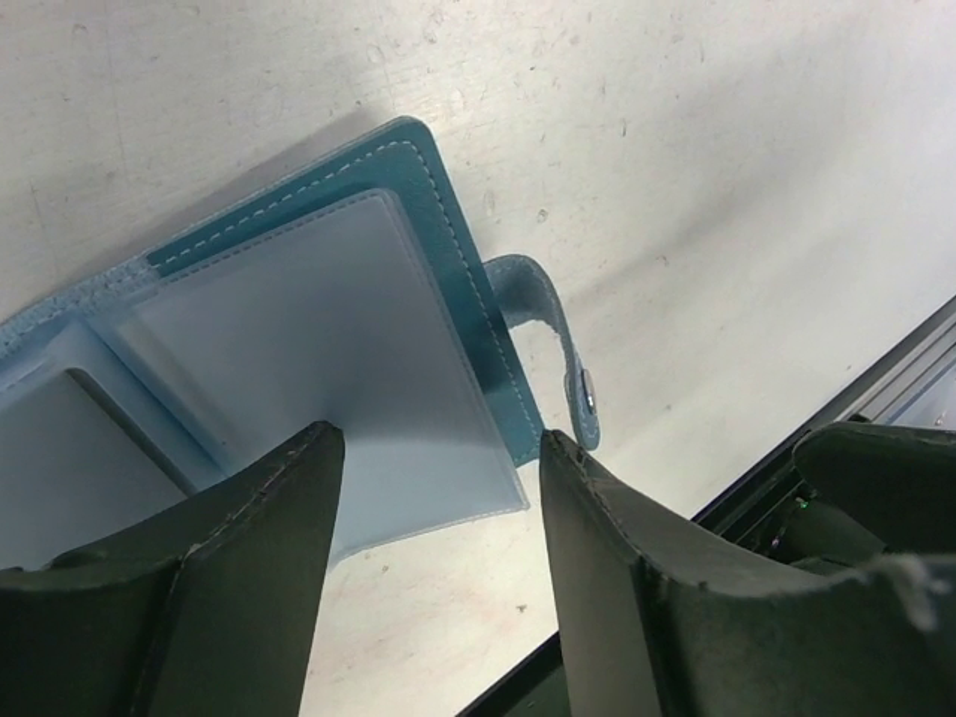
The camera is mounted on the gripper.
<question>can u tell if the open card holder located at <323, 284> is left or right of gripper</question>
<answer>I'd say left.</answer>
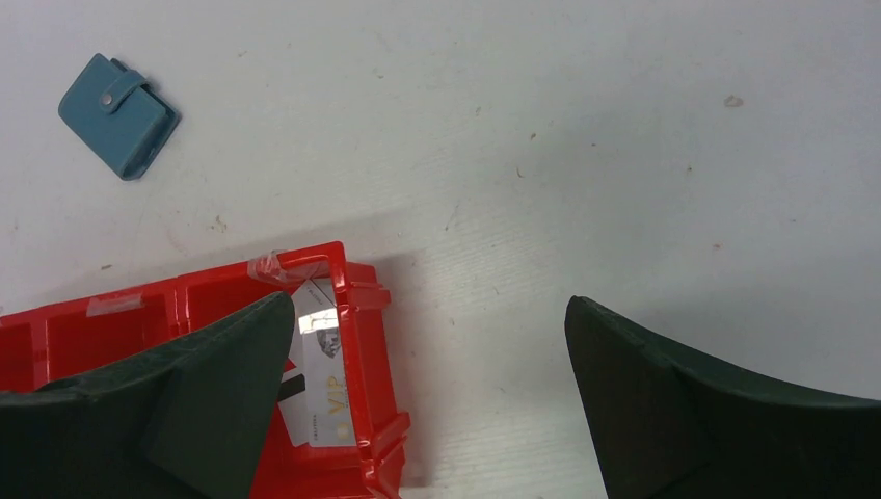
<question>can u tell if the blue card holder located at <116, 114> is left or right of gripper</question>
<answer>I'd say left.</answer>
